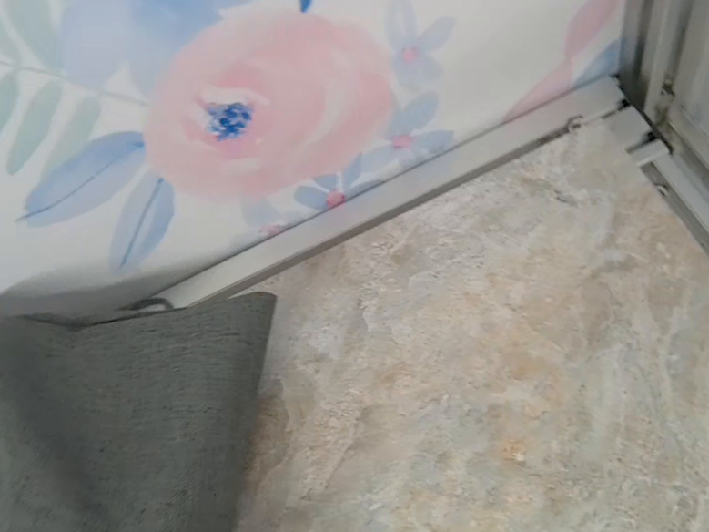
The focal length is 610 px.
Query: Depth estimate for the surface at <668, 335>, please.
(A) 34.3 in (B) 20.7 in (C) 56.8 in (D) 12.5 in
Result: D
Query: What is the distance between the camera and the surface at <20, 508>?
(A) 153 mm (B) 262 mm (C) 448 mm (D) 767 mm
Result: B
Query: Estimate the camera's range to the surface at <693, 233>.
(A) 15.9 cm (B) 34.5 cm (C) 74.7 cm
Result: B
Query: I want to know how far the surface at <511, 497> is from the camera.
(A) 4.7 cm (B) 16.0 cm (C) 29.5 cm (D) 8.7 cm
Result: C
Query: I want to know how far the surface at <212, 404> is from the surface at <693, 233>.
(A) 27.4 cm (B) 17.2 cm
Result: A
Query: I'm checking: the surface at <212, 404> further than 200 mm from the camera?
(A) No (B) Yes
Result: B
